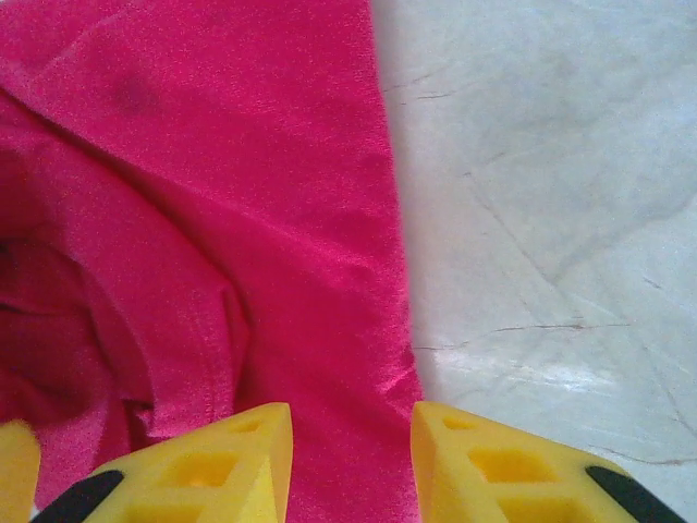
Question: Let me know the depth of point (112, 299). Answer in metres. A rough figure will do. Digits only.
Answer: 0.15

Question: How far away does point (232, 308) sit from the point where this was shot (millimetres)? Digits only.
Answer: 158

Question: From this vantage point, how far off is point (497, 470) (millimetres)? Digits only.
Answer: 72

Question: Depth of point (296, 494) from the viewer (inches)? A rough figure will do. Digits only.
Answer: 6

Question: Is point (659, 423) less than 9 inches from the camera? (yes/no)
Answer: yes

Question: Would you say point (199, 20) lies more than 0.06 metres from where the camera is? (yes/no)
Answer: yes

